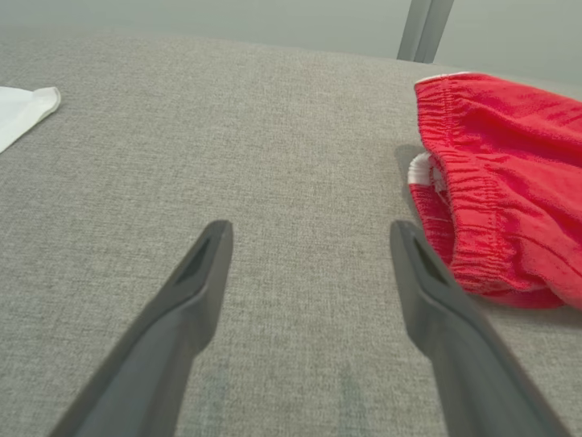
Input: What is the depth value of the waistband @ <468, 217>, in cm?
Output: 16.6cm
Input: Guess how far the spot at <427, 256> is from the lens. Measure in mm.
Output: 90mm
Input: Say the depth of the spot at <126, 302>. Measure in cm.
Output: 15.9cm
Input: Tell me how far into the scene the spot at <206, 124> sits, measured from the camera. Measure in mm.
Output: 245mm
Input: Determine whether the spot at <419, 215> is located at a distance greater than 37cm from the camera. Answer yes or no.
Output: No
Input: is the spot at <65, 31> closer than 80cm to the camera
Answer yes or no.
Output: Yes
